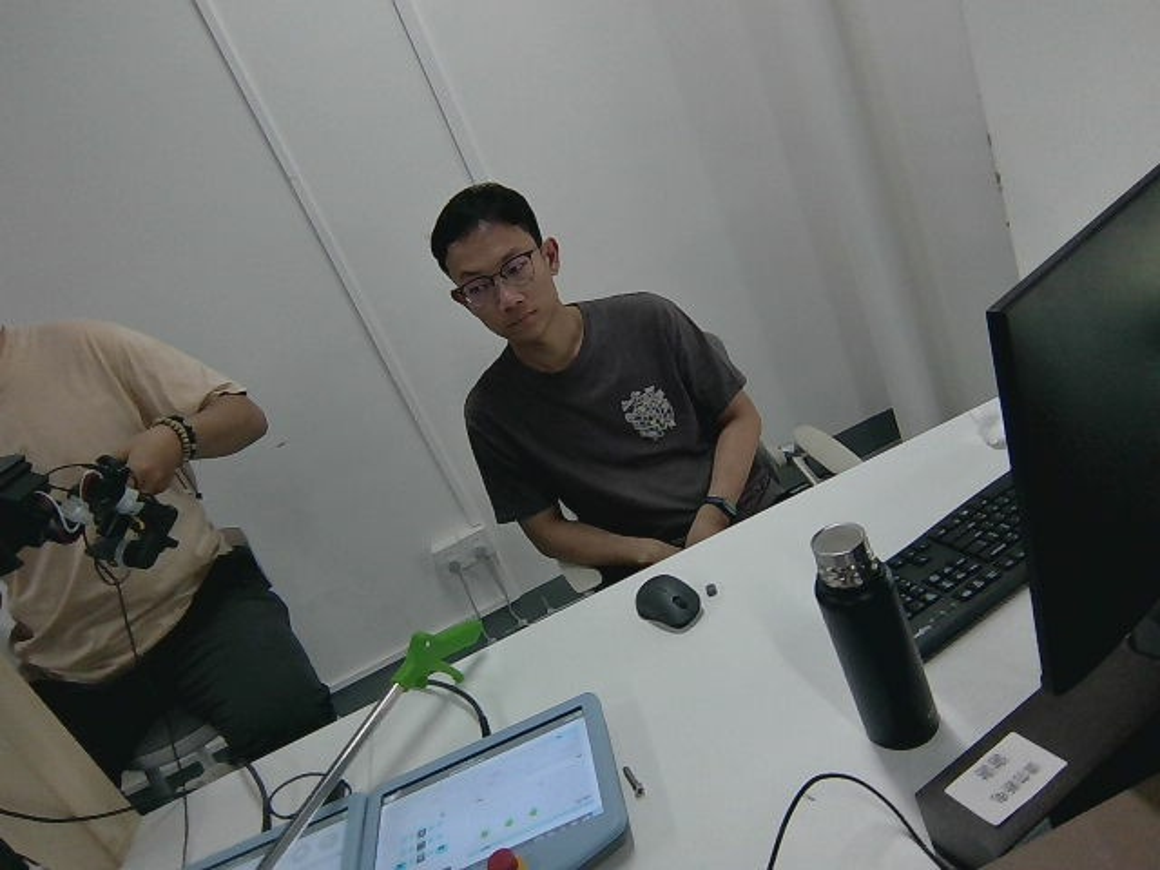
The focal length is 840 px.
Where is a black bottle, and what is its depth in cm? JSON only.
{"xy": [856, 593], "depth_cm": 72.5}
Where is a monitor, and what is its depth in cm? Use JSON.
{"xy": [1073, 330], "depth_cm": 52.1}
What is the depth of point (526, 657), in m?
1.162
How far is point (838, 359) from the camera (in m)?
2.567
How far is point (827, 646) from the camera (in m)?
0.948
